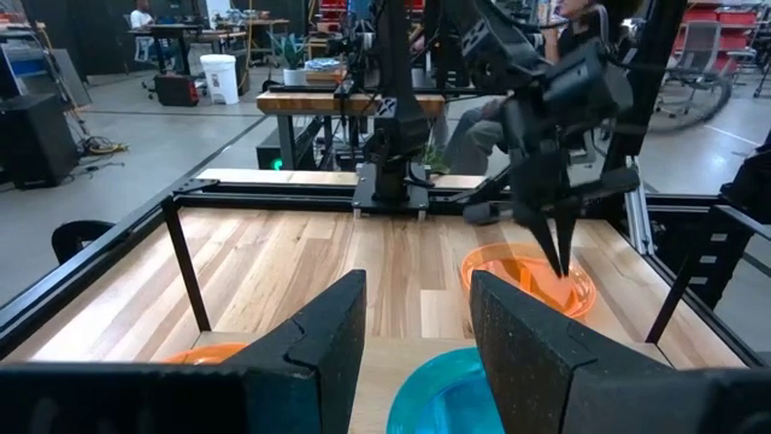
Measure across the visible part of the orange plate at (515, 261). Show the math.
Real span ~ 16.8 cm
Edges: (462, 264), (595, 290)
Apparent span = sqrt((595 - 462)**2 + (290 - 264)**2) = 136 px
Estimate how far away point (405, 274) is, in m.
0.52
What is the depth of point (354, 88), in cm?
157.6
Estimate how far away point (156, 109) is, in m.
4.74
